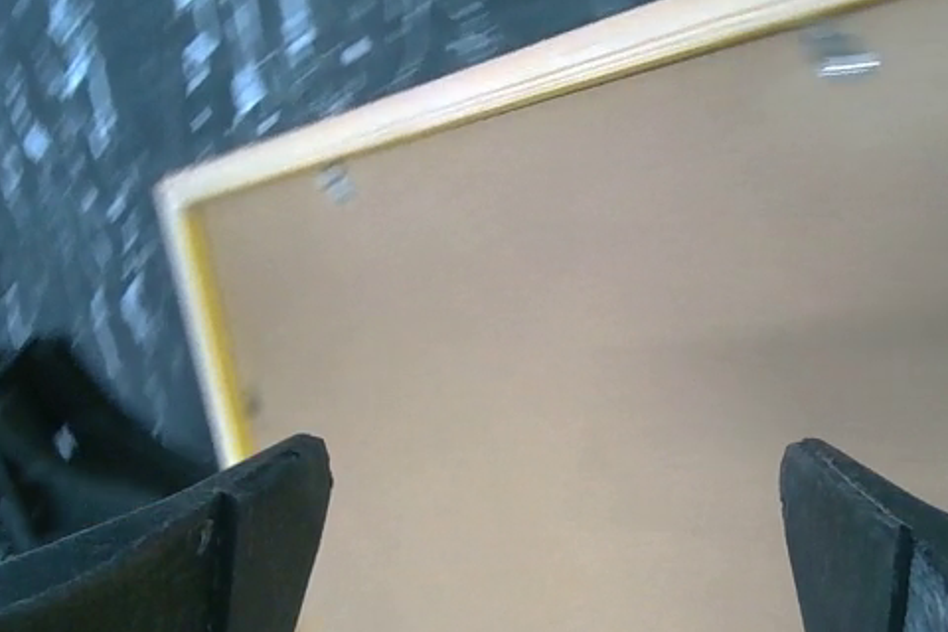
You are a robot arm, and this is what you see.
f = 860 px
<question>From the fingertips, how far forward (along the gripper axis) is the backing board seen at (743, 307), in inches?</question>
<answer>approx. 3.7 in</answer>
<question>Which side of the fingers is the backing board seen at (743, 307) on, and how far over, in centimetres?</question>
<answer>right by 5.4 cm</answer>
